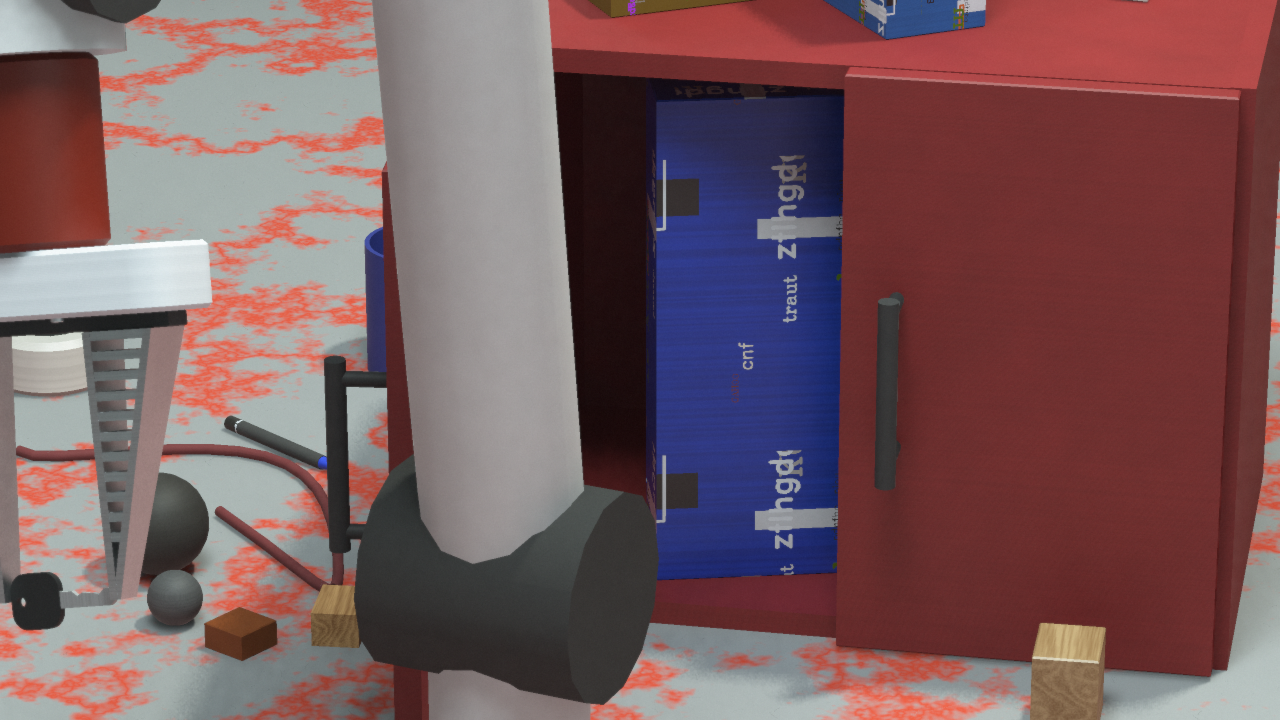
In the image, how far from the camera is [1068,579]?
2.420m

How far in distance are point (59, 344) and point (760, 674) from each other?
1.877ft

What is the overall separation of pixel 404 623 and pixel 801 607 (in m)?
0.406

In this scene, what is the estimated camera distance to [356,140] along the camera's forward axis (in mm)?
3242

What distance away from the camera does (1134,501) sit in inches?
94.34

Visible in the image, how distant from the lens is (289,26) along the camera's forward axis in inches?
137.36

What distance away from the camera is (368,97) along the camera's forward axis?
3331mm

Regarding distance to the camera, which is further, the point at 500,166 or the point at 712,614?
the point at 712,614

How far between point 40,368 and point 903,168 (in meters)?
0.668

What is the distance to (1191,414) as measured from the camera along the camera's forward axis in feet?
7.783

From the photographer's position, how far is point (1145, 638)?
2423 mm

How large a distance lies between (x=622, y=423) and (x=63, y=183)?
3.299 ft

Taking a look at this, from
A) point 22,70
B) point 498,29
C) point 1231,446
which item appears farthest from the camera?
point 1231,446

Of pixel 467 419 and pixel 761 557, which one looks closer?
pixel 467 419

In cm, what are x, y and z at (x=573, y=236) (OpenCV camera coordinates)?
(-3.9, -7.2, 268.0)

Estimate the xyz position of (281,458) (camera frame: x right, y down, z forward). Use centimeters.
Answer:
(-21.0, 5.8, 269.1)

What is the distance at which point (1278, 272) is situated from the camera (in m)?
2.993
